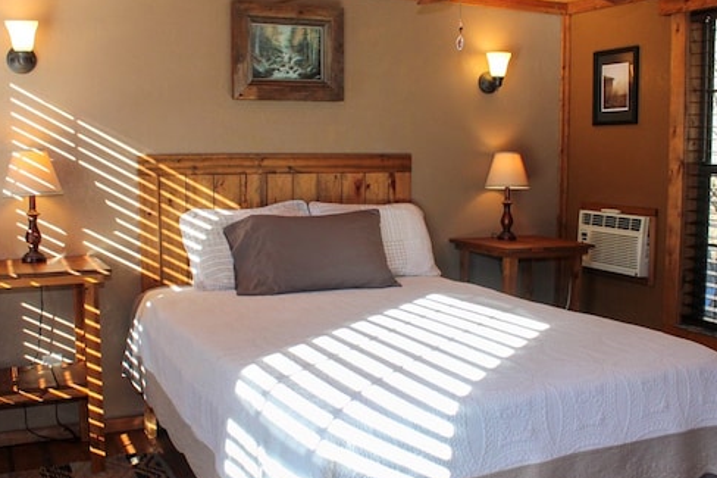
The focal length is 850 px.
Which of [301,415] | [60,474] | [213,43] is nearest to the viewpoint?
[301,415]

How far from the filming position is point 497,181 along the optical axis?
15.4 feet

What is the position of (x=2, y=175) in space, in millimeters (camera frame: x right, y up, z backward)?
(-1573, 279, -3772)

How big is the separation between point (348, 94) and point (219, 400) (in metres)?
2.33

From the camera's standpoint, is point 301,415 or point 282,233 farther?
point 282,233

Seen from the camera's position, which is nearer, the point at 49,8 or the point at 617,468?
the point at 617,468

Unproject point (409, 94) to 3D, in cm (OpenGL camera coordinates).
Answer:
(28, 78, -464)

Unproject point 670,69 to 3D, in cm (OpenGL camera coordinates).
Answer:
(160, 86, -434)

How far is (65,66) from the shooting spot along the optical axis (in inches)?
152

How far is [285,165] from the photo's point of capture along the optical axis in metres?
4.34

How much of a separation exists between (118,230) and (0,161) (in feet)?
1.94

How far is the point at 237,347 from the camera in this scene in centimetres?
278

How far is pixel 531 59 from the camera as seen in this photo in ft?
16.3

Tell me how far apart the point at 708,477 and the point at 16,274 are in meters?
2.63

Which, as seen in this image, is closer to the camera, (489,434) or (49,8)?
(489,434)

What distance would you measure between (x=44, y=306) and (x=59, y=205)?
0.47 meters

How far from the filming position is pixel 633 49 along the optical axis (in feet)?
15.0

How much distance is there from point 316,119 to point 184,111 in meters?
0.69

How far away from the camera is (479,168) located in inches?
192

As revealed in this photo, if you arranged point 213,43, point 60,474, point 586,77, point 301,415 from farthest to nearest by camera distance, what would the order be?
point 586,77 > point 213,43 > point 60,474 > point 301,415

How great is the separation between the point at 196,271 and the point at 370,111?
52.7 inches

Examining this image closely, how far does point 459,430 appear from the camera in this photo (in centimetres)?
219

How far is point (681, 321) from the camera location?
4.37 m
